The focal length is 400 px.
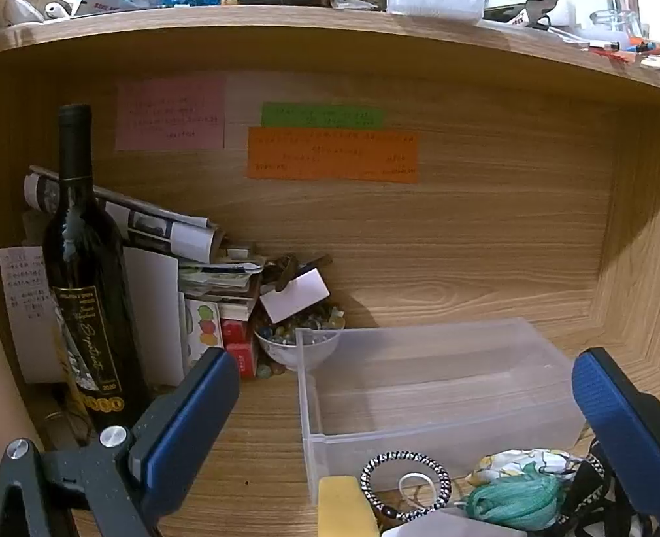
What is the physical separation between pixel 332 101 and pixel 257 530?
17.11 inches

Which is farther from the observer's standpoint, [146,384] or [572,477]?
[146,384]

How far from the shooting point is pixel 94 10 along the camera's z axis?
0.733 feet

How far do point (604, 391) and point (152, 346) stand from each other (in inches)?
15.59

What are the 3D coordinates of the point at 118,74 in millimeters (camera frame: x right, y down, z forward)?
(-267, -221, 395)

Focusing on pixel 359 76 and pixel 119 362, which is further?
pixel 359 76

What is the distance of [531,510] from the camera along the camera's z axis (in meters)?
0.188

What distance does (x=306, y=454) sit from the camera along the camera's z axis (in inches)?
10.25

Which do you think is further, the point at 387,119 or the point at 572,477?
the point at 387,119

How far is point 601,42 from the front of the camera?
24.8 cm

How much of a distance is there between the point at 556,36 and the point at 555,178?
296mm

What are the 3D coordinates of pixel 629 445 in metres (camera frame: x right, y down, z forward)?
(0.064, 0.042, 0.065)

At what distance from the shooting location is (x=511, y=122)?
1.497 ft

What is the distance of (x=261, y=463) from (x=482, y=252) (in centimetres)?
38.5

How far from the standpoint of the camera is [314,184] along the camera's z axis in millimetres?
473

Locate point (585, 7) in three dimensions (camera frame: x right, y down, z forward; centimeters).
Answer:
(36.2, -38.9, 41.1)

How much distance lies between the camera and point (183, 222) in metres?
0.347

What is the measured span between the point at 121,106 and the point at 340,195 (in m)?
0.302

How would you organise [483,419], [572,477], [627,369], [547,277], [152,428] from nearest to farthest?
[152,428], [572,477], [483,419], [627,369], [547,277]

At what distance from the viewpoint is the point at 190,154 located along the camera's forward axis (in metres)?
0.448

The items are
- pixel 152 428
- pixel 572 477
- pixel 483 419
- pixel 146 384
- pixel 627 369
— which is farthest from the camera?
pixel 627 369

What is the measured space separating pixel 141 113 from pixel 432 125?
1.179 feet

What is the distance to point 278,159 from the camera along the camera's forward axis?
459 mm
